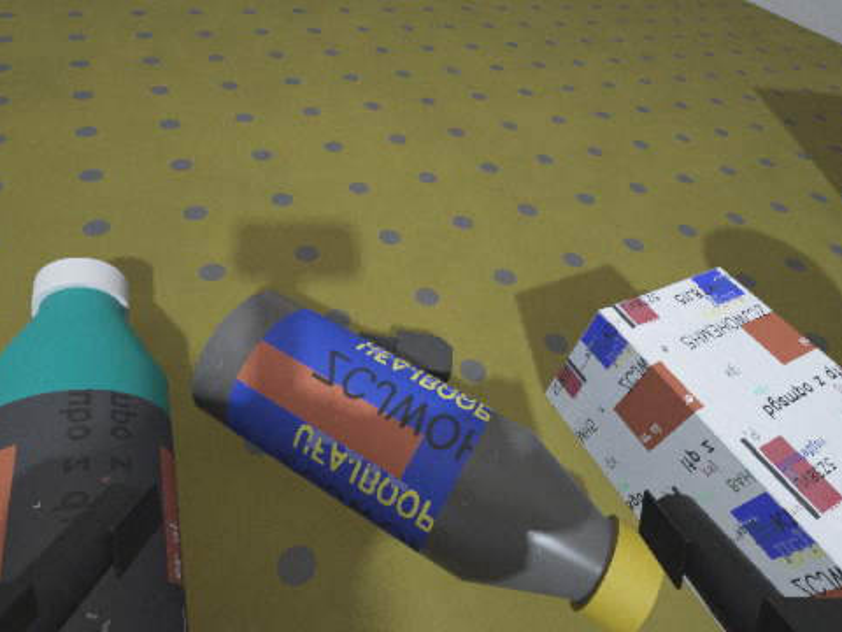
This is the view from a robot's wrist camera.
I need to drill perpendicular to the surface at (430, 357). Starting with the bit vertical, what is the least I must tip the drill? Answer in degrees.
1°
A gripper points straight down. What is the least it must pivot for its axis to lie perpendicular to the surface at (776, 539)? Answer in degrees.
90°
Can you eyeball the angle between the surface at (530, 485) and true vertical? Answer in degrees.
67°
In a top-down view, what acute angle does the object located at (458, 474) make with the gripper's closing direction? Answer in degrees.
29°
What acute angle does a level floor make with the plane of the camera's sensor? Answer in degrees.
42°
